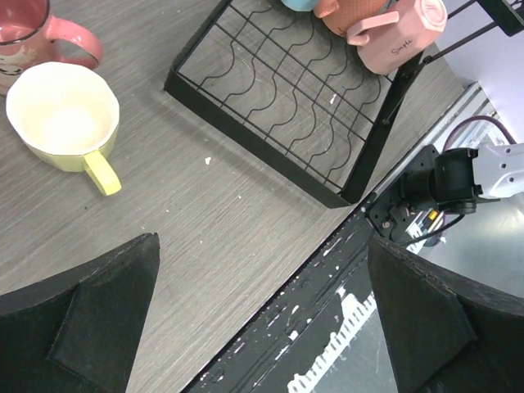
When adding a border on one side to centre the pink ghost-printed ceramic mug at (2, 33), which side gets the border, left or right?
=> left
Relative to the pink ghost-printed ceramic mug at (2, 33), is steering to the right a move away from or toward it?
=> away from
